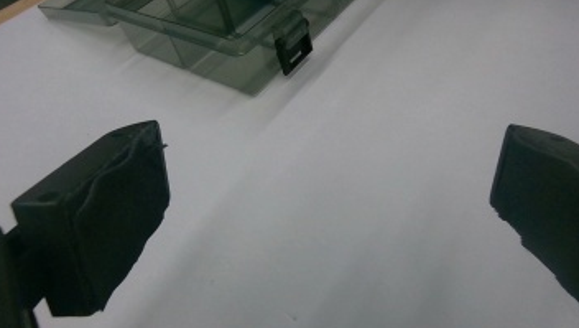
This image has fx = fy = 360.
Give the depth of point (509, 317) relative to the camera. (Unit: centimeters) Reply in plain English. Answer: The distance from the camera to point (509, 317) is 12.4 cm.
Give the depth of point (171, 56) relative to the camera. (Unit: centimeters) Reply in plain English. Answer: The distance from the camera to point (171, 56) is 25.0 cm.
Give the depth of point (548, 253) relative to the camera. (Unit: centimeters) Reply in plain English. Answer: The distance from the camera to point (548, 253) is 7.4 cm.
